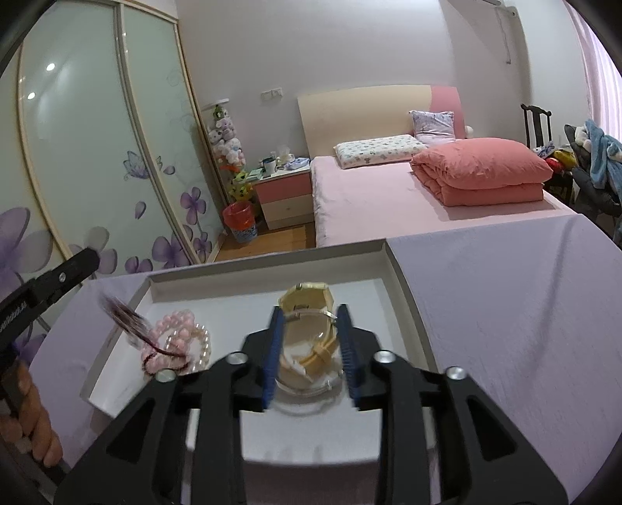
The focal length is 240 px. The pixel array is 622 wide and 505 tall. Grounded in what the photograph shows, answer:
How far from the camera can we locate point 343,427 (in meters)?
0.129

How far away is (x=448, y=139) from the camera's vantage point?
60.91 inches

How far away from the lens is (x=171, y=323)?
9.31 inches

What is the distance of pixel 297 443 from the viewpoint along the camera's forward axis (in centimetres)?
12.4

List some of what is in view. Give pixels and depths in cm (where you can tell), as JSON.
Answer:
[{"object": "white tray", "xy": [397, 274], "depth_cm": 21.3}, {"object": "clear bangle", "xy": [315, 344]}, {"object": "lilac tablecloth", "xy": [505, 310], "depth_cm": 16.5}]

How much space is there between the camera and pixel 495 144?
83.1 centimetres

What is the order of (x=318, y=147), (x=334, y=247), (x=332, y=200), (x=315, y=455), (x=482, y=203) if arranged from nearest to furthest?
(x=315, y=455) < (x=334, y=247) < (x=482, y=203) < (x=332, y=200) < (x=318, y=147)

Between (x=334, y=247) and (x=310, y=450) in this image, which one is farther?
(x=334, y=247)

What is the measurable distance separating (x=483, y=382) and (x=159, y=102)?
193.6cm

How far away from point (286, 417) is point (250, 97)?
2.136 meters

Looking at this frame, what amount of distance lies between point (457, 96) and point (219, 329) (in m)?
2.408

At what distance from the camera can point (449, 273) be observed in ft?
0.737

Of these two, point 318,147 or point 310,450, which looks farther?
point 318,147

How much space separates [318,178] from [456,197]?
0.874 m

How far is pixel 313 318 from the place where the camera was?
0.184 metres

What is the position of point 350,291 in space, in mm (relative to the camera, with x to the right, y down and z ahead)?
(40, 39, 239)

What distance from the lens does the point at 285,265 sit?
0.872 ft

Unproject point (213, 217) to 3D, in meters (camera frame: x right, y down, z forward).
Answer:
(-0.815, -0.290, 1.894)
